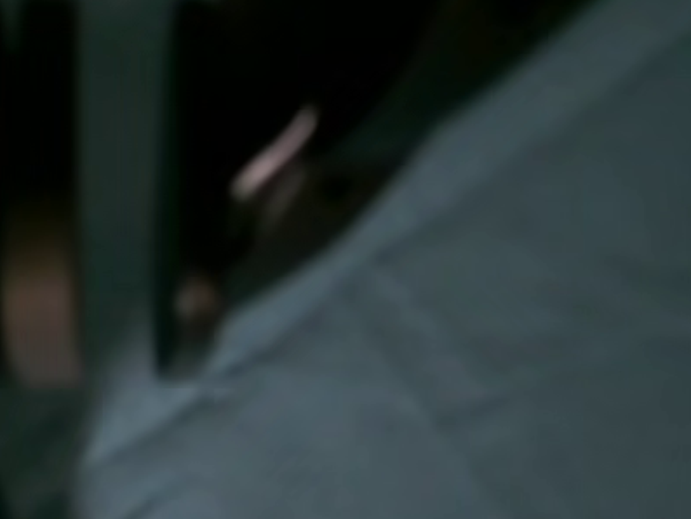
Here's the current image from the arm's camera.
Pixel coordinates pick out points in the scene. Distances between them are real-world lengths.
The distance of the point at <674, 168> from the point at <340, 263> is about 68 mm.
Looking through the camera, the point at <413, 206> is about 207 mm away.
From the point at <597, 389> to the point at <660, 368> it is 13 mm.
